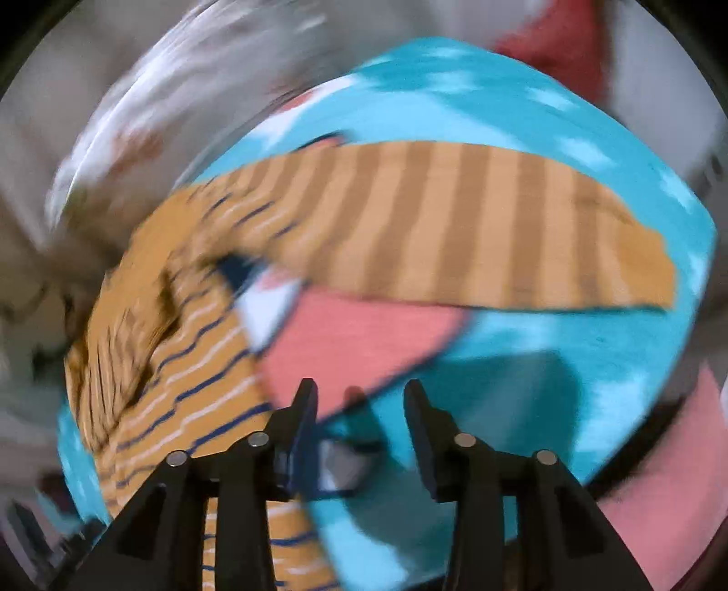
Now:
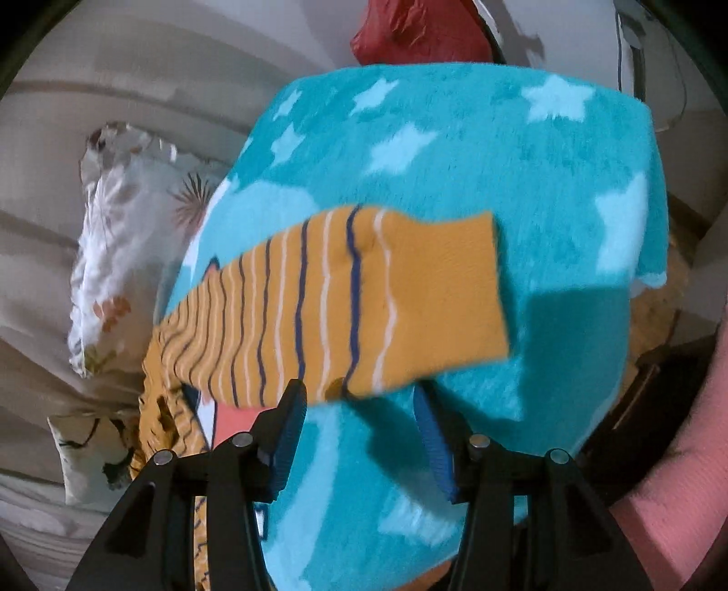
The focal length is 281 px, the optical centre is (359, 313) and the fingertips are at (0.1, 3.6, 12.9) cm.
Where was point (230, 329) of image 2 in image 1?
[374, 205]
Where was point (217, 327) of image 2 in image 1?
[340, 198]
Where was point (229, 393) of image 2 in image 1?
[359, 274]
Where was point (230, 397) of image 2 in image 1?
[358, 279]
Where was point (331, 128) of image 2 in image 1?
[512, 97]
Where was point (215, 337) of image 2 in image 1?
[336, 207]
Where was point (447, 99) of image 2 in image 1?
[620, 145]
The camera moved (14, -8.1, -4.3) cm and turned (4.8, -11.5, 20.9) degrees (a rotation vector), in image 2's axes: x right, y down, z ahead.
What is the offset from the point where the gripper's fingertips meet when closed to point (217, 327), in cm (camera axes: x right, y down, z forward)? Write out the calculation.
Same point in image 1: (340, 198)
Lens distortion: too large to triangulate
Depth ~ 25.6 cm
Right of the camera ~ -14.3 cm
Down from the camera ~ 1.4 cm
From the fingertips = (right, down, depth) - fingertips = (-14.3, 1.4, 25.6) - (0.1, 3.6, 12.9) = (-14.4, -2.2, 12.7) cm
Is that point where the fingertips would close? no
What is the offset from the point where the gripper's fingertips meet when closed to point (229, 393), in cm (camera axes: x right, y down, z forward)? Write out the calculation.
Same point in image 1: (359, 274)
Lens distortion: too large to triangulate
Depth ~ 21.8 cm
Right of the camera ~ -11.3 cm
Down from the camera ~ 7.0 cm
From the fingertips = (right, down, depth) - fingertips = (-11.3, 7.0, 21.8) - (0.1, 3.6, 12.9) = (-11.4, 3.4, 8.9) cm
Is that point where the fingertips would close? no
